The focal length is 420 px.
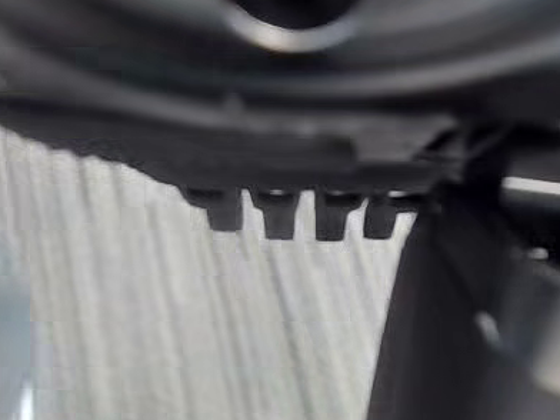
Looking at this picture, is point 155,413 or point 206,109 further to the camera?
point 155,413

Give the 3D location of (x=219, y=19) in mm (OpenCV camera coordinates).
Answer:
(-7, -21, 50)

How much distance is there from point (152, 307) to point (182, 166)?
0.485 meters

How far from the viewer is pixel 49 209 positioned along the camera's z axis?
0.514 metres

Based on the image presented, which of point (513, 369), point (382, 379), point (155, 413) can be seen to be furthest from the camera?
point (155, 413)

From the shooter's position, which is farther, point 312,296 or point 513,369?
point 312,296

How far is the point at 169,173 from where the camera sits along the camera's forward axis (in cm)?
7.1

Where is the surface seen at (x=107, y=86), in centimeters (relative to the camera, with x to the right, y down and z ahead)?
(-1.9, -1.4, 5.1)

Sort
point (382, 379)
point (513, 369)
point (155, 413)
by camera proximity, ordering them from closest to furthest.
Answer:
1. point (513, 369)
2. point (382, 379)
3. point (155, 413)

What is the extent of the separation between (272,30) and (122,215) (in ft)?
1.679

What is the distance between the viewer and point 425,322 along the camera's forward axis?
0.051 meters

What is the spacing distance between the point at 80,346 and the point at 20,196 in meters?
0.181

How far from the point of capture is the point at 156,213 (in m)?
0.533

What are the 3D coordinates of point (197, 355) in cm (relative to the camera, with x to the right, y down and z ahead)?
(-9.8, 17.6, 51.6)

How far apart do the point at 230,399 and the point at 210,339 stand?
0.250 ft

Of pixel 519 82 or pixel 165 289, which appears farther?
pixel 165 289

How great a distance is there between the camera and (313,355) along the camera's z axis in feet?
1.764

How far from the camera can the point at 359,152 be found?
0.182 feet

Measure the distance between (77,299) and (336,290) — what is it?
0.306m

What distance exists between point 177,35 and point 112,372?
1.721 ft

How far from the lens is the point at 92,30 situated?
5.0 cm

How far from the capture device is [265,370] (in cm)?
52.5

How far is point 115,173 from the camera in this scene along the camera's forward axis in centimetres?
53.2
